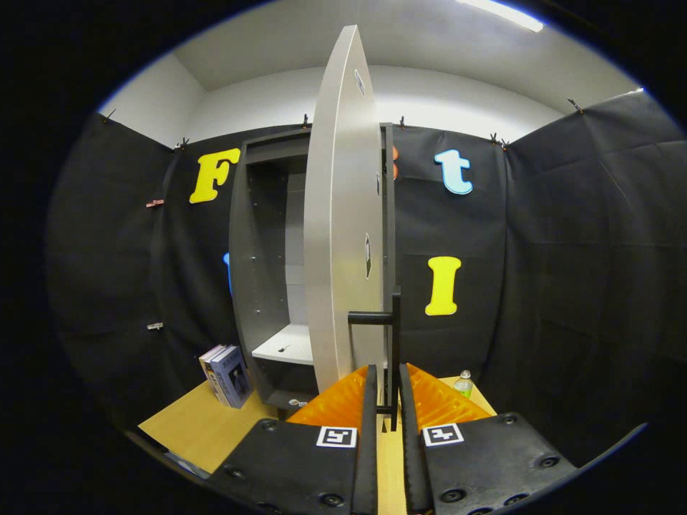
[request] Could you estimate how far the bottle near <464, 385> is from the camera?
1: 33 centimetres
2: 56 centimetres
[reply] 2
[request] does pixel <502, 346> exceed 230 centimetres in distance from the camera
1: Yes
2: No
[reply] 2
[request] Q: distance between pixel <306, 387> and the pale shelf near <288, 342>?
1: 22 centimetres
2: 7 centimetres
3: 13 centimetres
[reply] 1
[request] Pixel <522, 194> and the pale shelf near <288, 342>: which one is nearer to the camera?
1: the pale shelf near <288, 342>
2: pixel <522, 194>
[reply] 1
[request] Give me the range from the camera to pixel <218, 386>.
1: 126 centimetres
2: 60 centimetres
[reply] 2
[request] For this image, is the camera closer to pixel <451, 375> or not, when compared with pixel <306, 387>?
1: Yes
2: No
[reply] 2
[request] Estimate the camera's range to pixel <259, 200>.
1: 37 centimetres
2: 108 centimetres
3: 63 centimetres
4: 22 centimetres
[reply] 3
